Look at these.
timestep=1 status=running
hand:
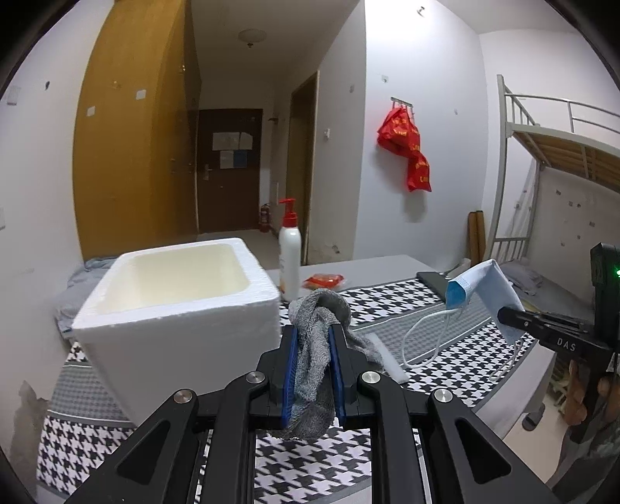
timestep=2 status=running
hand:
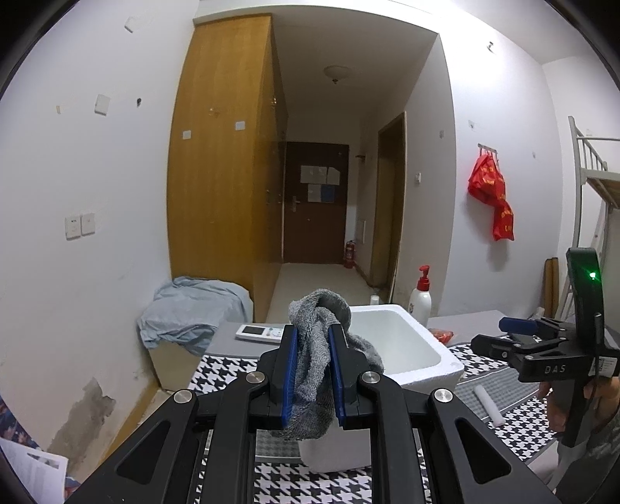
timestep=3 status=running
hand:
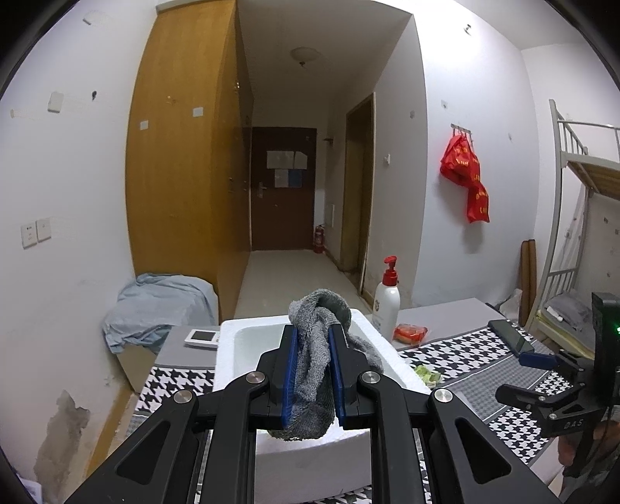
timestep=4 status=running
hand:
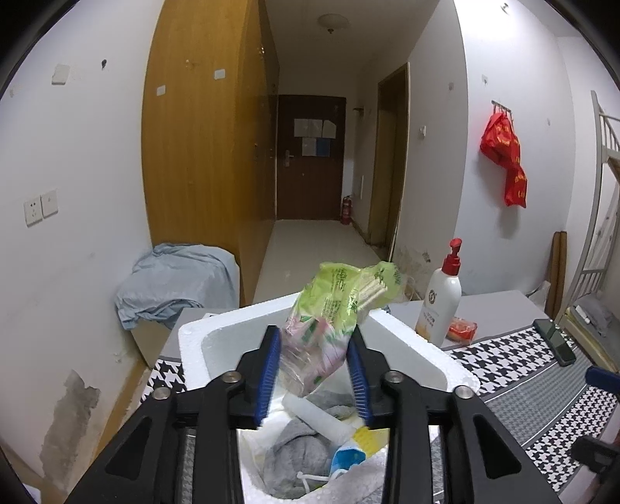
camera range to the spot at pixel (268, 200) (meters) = 2.77
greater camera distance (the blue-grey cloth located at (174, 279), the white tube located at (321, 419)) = blue-grey cloth
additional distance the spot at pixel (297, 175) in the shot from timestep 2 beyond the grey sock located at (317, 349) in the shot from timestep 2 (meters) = 3.63
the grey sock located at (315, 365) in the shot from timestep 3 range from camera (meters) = 0.09
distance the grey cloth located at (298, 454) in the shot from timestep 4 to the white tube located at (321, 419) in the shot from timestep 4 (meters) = 0.05
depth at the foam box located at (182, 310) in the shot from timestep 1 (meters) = 0.14
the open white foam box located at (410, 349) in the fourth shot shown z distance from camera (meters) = 0.17
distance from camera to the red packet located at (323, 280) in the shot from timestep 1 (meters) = 0.53
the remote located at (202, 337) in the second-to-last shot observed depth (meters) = 0.46
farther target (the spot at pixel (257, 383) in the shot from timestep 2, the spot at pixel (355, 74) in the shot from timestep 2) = spot at pixel (355, 74) in the shot from timestep 2
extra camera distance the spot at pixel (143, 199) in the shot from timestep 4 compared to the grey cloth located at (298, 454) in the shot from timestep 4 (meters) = 0.95
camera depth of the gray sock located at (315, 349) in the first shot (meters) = 0.10
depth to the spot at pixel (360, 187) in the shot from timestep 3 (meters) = 2.74
